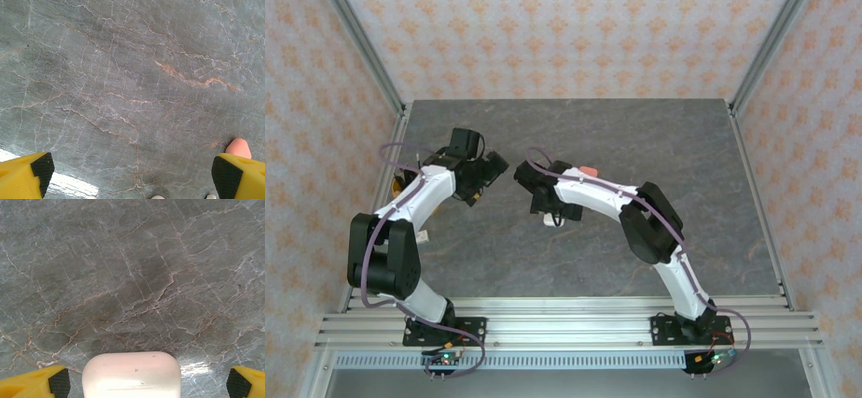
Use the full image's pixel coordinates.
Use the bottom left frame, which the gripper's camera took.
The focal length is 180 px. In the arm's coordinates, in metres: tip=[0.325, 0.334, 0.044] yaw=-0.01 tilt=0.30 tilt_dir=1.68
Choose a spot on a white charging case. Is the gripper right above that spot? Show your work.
White charging case: at (131, 384)
Spot straight below the gripper: (148, 366)
Offset right in the image: about -0.009 m
Offset up in the image: about -0.009 m
Image right, in the arm's axes = (cos(yaw), sin(yaw)) = (cos(-0.01), sin(-0.01)) = (1.000, -0.010)
Image up, in the arm's axes = (-sin(yaw), cos(yaw)) = (0.010, 1.000)
Move = offset right * image right + offset up * image up = -0.009 * (1.000, -0.010) + (-0.009) * (0.010, 1.000) = (-0.009, -0.009) m
New position = tip + move = (0.325, 0.334) + (-0.009, -0.009) = (0.316, 0.325) m
Length of the move = sqrt((-0.009)^2 + (-0.009)^2) = 0.013 m
Lined up (within 0.02 m)? 0.013 < 0.02, so yes
